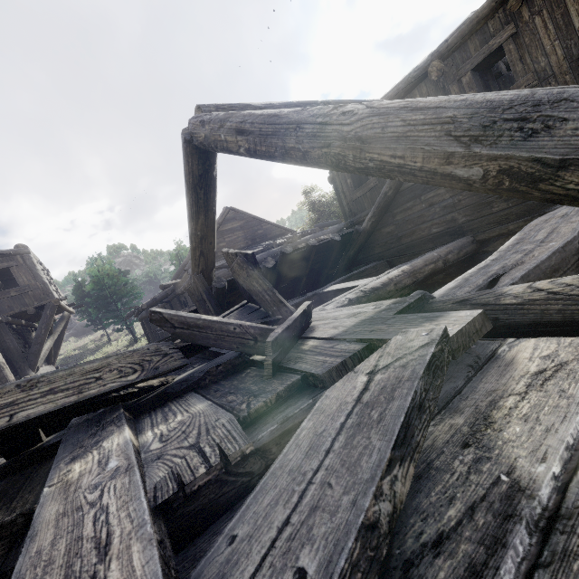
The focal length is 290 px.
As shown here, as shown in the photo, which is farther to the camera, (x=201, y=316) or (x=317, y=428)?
(x=201, y=316)

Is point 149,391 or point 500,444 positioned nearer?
point 500,444

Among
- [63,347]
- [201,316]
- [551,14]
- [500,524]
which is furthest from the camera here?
[63,347]

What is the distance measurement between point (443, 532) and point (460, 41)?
9.88 metres

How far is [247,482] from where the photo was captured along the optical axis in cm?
116

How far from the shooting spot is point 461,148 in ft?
4.23

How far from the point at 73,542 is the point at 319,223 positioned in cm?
2289

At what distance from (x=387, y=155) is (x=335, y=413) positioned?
1.37 meters

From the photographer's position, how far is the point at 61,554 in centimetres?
83

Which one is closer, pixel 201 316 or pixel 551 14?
pixel 201 316

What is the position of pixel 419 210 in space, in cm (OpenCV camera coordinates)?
(297, -181, 662)

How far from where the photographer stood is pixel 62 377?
159 cm

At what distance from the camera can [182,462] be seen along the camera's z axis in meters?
1.04

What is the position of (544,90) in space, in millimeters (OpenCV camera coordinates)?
(996, -780, 1132)

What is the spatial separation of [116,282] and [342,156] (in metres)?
34.3

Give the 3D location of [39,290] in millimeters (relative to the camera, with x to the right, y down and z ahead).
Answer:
(-11726, 64, 13570)

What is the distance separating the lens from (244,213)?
19.6m

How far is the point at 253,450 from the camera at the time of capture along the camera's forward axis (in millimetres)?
1190

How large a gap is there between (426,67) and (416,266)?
6497mm

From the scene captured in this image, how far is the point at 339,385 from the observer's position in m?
1.15

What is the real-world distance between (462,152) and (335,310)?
5.97 feet

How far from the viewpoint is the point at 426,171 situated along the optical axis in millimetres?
1476

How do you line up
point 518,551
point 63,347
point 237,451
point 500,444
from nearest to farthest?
point 518,551
point 500,444
point 237,451
point 63,347
